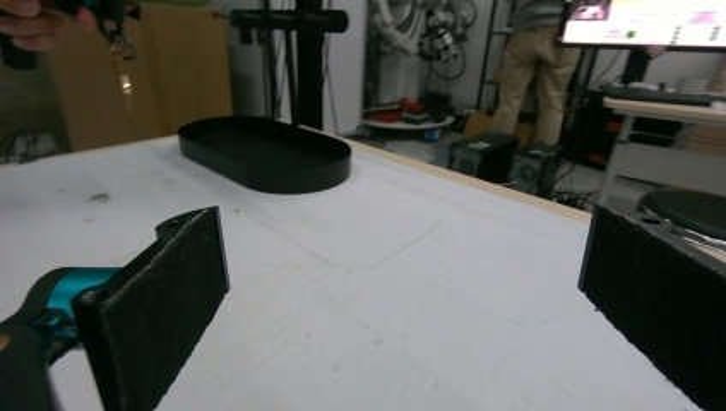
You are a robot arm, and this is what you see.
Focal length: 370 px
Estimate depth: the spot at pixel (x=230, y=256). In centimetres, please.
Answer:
Approx. 31.3 cm.
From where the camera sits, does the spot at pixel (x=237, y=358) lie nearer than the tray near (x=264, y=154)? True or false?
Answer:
True.
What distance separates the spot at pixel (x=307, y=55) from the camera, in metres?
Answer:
Approx. 1.385 m.
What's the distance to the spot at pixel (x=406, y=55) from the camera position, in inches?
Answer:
Approx. 121.6 in.
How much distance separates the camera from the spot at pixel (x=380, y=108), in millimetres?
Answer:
Approx. 3241 mm.
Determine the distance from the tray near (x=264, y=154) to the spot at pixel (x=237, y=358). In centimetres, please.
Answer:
Approx. 37.7 cm.
